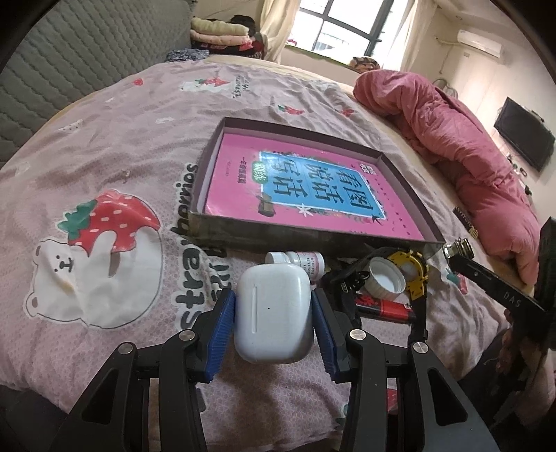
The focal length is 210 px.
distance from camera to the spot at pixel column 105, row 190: 18.0 cm.
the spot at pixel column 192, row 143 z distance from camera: 27.0 cm.
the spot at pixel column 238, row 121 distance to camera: 30.1 cm.
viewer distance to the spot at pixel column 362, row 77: 81.5 cm.
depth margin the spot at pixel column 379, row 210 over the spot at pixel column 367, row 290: 8.2 cm.
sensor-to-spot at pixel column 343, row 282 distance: 18.0 cm.
